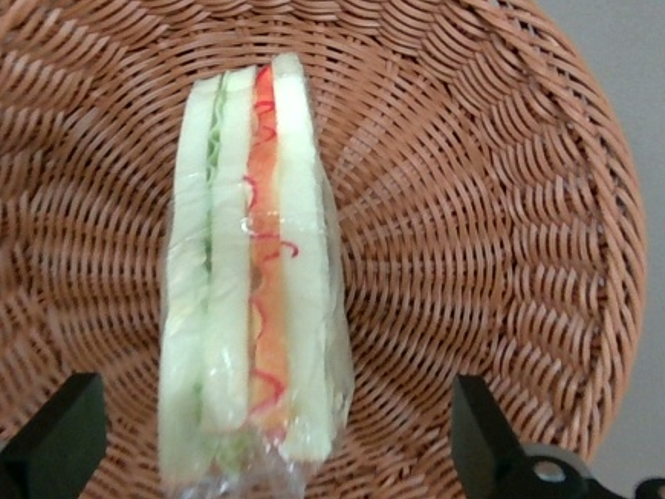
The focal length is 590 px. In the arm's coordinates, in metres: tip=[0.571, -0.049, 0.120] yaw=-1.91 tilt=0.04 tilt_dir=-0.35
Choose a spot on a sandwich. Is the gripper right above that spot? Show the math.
Sandwich: at (248, 294)
Going straight down, the gripper lands at: (282, 384)
Offset right in the image ≈ -0.010 m
Offset up in the image ≈ 0.023 m
Image right, in the arm's axes = (cos(yaw), sin(yaw)) = (cos(-1.91), sin(-1.91)) = (-0.333, -0.943)
Image up, in the arm's axes = (-sin(yaw), cos(yaw)) = (0.943, -0.333)
Move = offset right × image right + offset up × image up = -0.010 × (-0.333, -0.943) + 0.023 × (0.943, -0.333) = (0.025, 0.002) m
Target = tip + move = (0.571, -0.049) + (0.025, 0.002) = (0.596, -0.047) m
Length of the move = √(0.025² + 0.002²) = 0.025 m
Lined up (within 0.02 m)? 0.025 ≥ 0.02, so no
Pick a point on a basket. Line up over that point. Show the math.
Basket: at (491, 202)
Going straight down, the gripper lands at: (282, 384)
Offset right in the image ≈ 0.087 m
Offset up in the image ≈ 0.035 m
Image right, in the arm's axes = (cos(yaw), sin(yaw)) = (cos(-1.91), sin(-1.91)) = (-0.333, -0.943)
Image up, in the arm's axes = (-sin(yaw), cos(yaw)) = (0.943, -0.333)
Move = offset right × image right + offset up × image up = 0.087 × (-0.333, -0.943) + 0.035 × (0.943, -0.333) = (0.004, -0.094) m
Target = tip + move = (0.571, -0.049) + (0.004, -0.094) = (0.575, -0.143) m
Length of the move = √(0.004² + (-0.094)²) = 0.094 m
Lined up before the move (within 0.02 m)? 0.094 ≥ 0.02, so no
